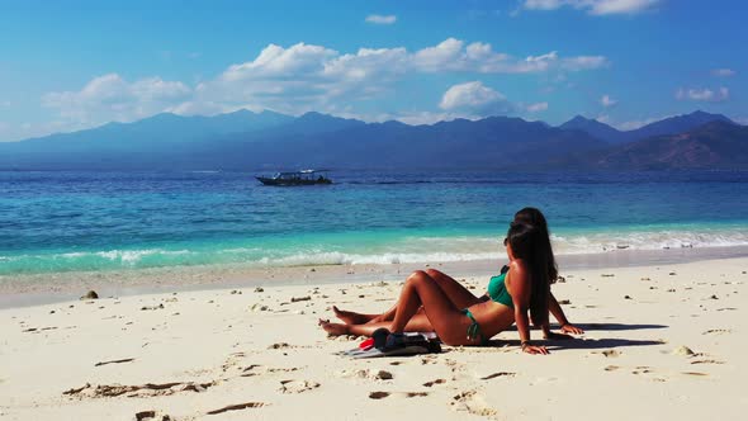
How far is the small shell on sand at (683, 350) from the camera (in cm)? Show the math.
Edges: (672, 350), (696, 354)
True span ≈ 19.3 cm
Span in pixels = √((696 − 672)² + (354 − 350)²) = 24 px
Focal length ≈ 640 px
Distance from the camera = focal length × true span / span in pixels = 640 × 19.3 / 24 = 514.7 cm
